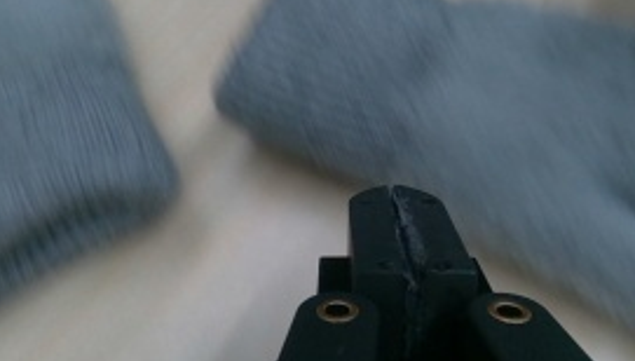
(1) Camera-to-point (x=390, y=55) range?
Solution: Roughly 15.3 centimetres.
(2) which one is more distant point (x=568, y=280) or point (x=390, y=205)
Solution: Point (x=568, y=280).
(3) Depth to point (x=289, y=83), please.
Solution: Roughly 15.7 centimetres.
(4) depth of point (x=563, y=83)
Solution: Roughly 14.8 centimetres.
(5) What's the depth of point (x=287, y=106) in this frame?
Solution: Roughly 15.9 centimetres.
